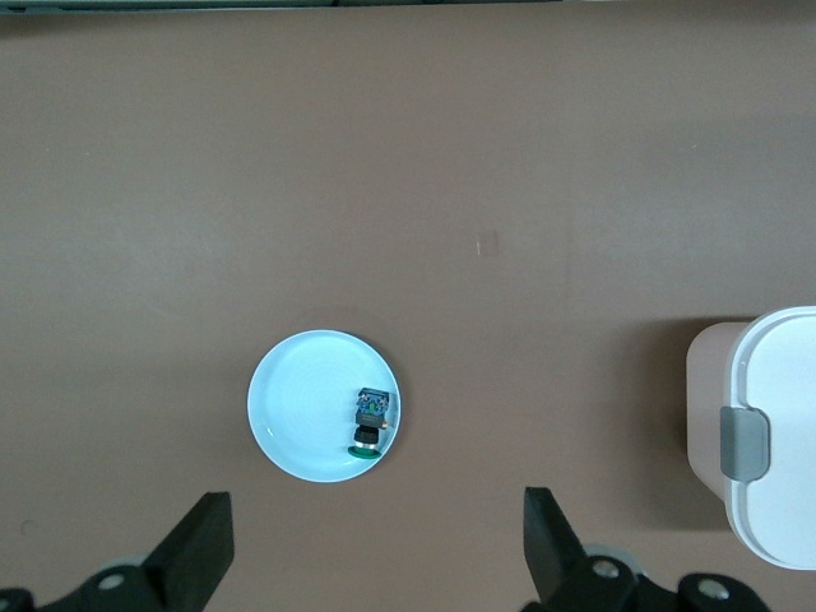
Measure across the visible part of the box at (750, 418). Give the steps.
Actual span ≈ 20.3 cm
Edges: (750, 323), (750, 550)
Span in the image = 550 - 323 = 227 px
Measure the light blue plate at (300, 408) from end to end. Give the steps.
Actual span ≈ 18.4 cm
Edges: (247, 406), (400, 406)
Span in the image = 400 - 247 = 153 px
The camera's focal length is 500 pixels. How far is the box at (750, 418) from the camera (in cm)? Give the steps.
Distance = focal length · actual span / span in the image = 500 · 20.3 / 227 = 44.7 cm
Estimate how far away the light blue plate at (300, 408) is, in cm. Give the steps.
Distance = focal length · actual span / span in the image = 500 · 18.4 / 153 = 60.1 cm
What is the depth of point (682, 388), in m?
0.581
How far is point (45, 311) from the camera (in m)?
0.620
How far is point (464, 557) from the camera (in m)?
0.604
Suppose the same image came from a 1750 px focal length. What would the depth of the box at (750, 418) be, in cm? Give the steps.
Distance = focal length · actual span / span in the image = 1750 · 20.3 / 227 = 156.5 cm
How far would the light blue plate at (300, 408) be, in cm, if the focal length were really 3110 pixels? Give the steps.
Distance = focal length · actual span / span in the image = 3110 · 18.4 / 153 = 374.0 cm
